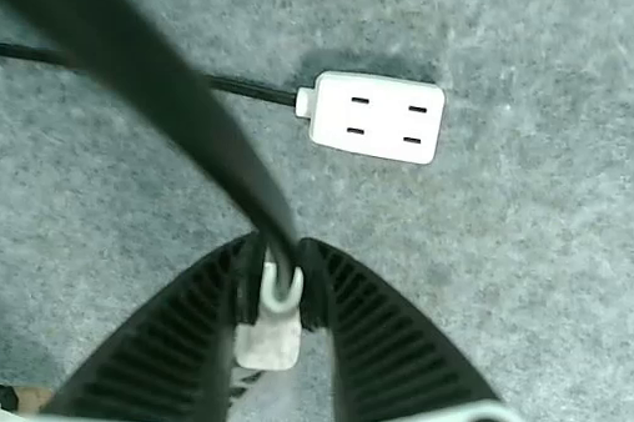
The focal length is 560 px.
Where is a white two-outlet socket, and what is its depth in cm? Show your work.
Location: (376, 115)
Opposite edges: (295, 103), (439, 126)
Apparent span = sqrt((439 - 295)^2 + (126 - 103)^2) = 146 px
Actual span: about 5.7 cm
Distance = focal length * actual span / apparent span = 560 * 5.7 / 146 = 21.9 cm
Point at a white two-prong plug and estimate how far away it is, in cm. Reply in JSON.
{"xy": [270, 327], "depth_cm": 11.9}
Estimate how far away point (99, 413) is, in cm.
7.9
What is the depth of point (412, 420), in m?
0.079
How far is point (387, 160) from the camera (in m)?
0.232
